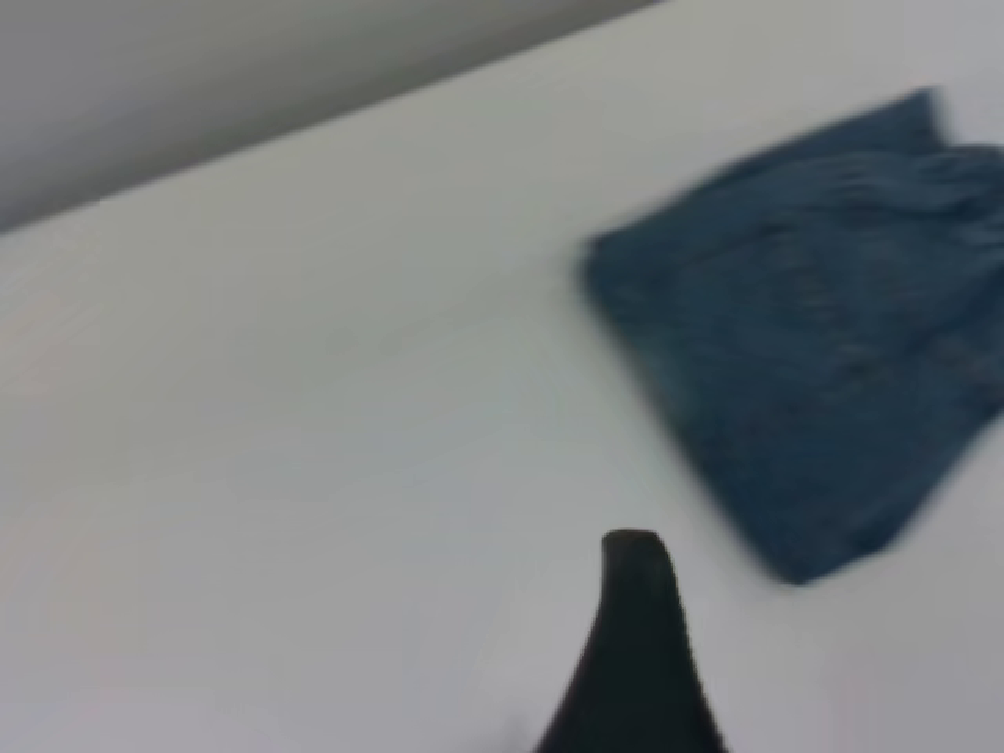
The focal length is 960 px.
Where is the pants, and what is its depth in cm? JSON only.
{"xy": [816, 347], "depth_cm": 56.3}
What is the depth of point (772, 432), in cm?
55.3
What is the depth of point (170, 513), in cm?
59.8
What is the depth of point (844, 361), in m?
0.558
